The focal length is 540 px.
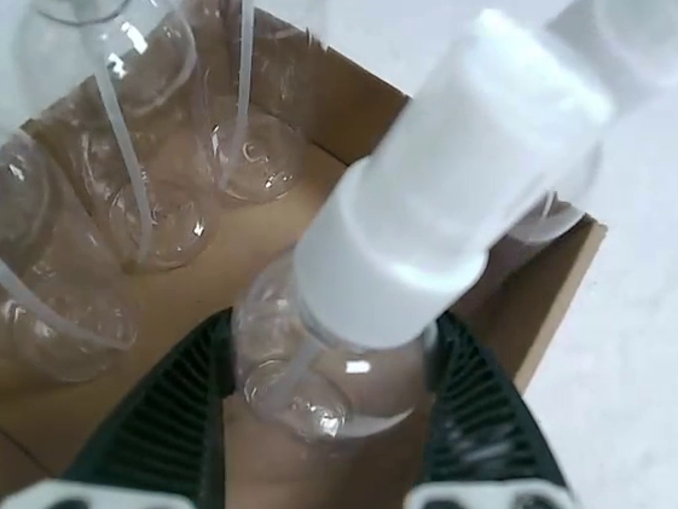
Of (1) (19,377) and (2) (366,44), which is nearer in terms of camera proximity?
(1) (19,377)

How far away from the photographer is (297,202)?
0.21m

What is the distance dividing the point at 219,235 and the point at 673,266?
0.17m

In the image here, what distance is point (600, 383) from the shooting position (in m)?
0.19

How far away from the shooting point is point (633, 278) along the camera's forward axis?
204 millimetres

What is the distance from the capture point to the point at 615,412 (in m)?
0.18

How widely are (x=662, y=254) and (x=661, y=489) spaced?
0.09 metres

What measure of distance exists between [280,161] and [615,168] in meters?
0.14

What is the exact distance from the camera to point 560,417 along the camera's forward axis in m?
0.18

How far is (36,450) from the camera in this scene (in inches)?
6.43

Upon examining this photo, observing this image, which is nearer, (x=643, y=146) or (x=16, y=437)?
(x=16, y=437)

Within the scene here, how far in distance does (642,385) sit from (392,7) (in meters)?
0.19

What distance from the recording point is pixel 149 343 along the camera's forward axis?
0.18 metres

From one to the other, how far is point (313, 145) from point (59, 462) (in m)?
0.14

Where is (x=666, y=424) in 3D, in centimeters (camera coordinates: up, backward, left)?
(-5.8, -18.4, -11.1)

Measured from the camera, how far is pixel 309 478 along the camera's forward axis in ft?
0.56

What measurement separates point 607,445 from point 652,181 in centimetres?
10.8

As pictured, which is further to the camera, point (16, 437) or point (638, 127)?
point (638, 127)

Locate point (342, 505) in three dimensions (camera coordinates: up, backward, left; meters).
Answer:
(-0.079, -0.169, -0.001)

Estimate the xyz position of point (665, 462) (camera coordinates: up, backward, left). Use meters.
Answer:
(-0.069, -0.179, -0.108)

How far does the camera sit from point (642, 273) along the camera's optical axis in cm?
20.5
